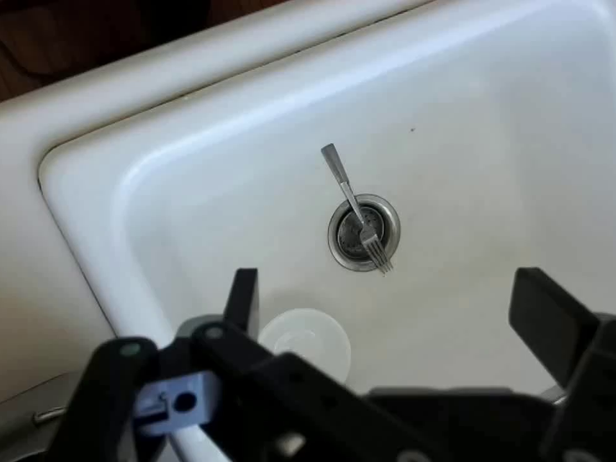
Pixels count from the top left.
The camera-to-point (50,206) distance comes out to 39cm.
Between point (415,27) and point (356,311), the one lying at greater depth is point (356,311).
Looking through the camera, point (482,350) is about 73cm away.
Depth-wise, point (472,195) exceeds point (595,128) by 12cm.
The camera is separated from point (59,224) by 39cm.
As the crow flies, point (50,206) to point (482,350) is 63cm.
